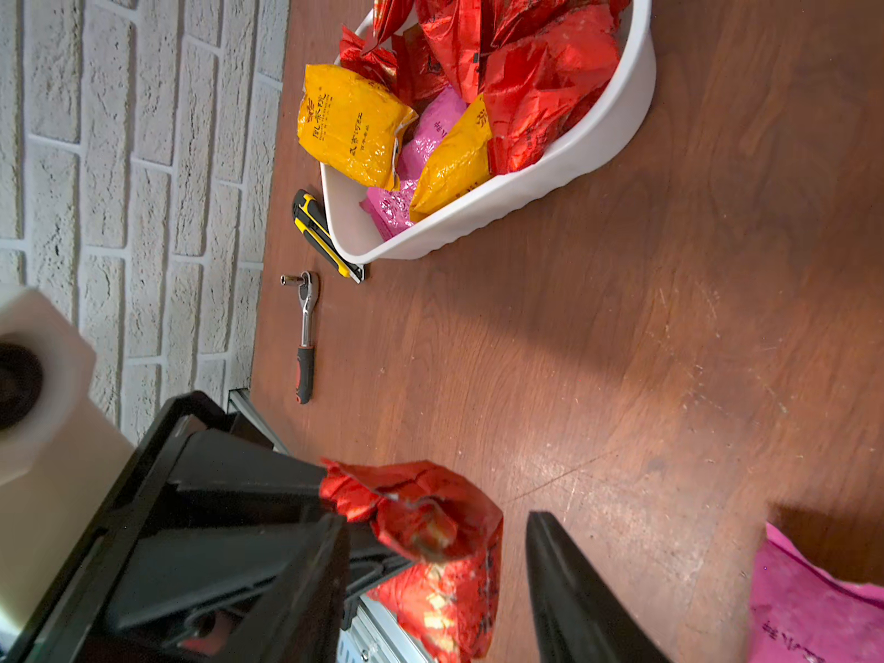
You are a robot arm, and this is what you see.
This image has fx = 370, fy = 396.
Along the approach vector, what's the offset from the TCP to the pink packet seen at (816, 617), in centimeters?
1.6 centimeters

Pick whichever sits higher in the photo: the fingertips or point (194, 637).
The fingertips

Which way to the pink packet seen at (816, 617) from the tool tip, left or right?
Right

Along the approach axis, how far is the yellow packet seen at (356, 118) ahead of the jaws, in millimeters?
231 millimeters

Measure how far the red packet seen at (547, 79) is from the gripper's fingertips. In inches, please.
6.6 inches

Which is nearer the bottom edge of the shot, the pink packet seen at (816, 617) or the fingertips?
The pink packet seen at (816, 617)

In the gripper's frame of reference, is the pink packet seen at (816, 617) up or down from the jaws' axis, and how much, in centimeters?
Down by 6.2 centimeters

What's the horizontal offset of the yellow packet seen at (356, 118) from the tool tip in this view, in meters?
Left by 0.062 meters

